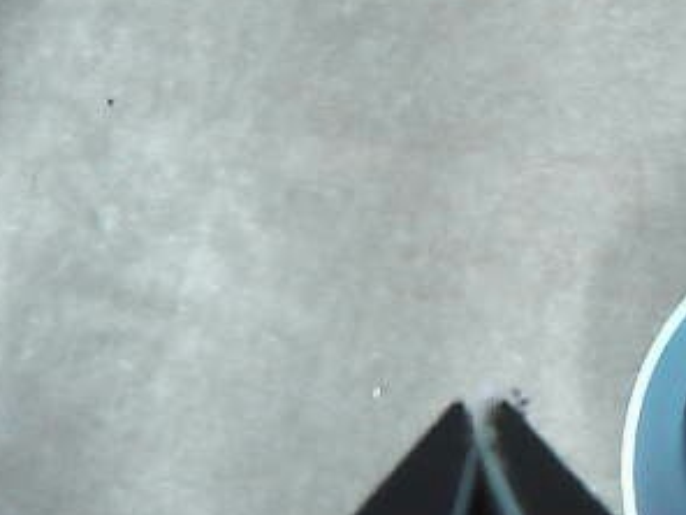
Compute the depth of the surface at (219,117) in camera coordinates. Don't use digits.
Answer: Forty-two centimetres.
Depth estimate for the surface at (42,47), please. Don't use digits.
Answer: Forty-eight centimetres.
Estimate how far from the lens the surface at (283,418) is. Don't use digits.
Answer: Thirty-seven centimetres.
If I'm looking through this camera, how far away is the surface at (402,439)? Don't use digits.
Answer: Thirty-four centimetres.
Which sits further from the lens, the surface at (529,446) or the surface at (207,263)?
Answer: The surface at (207,263).
